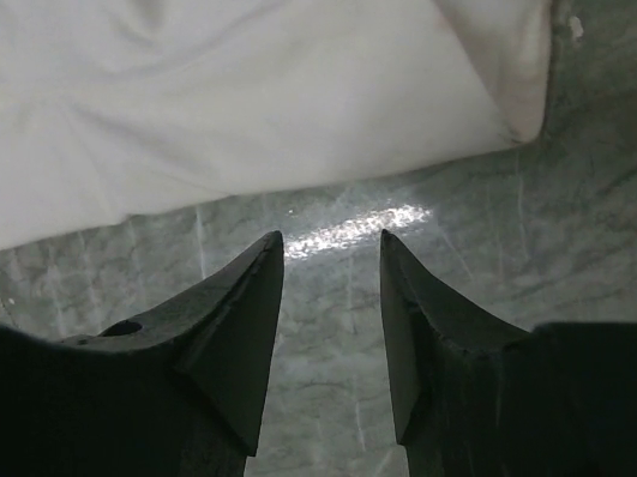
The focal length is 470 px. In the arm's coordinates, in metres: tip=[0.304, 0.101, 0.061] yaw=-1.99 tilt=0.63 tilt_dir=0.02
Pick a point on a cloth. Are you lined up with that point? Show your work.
Cloth: pixel (162, 56)
Spot straight below the gripper: (372, 195)
Gap right in the image ≈ -0.093 m
Gap up in the image ≈ 0.055 m
Image right, in the arm's axes = (cos(yaw), sin(yaw)) = (cos(-1.99), sin(-1.99)) = (-0.407, -0.913)
Image up, in the arm's axes = (-sin(yaw), cos(yaw)) = (0.913, -0.407)
Move = gap right · image right + gap up · image up = -0.093 · (-0.407, -0.913) + 0.055 · (0.913, -0.407) = (0.088, 0.063) m
Goal = tip + move = (0.304, 0.101) + (0.088, 0.063) = (0.392, 0.164) m
Distance to move = √(0.088² + 0.063²) = 0.108 m
Lined up (within 0.02 m)? 0.108 ≥ 0.02, so no
